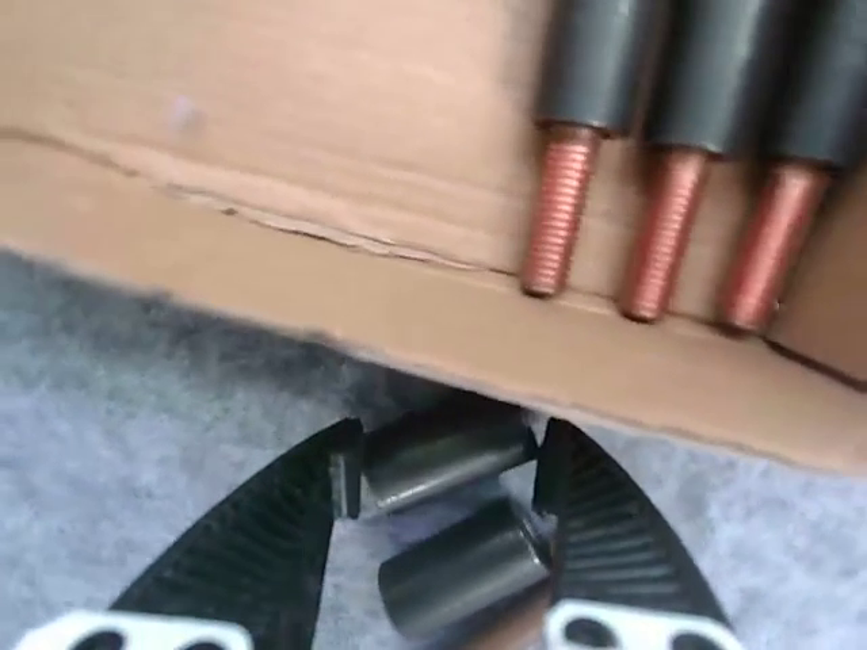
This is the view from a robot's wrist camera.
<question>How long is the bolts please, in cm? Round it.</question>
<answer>3</answer>
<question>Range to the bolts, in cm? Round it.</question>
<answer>12</answer>
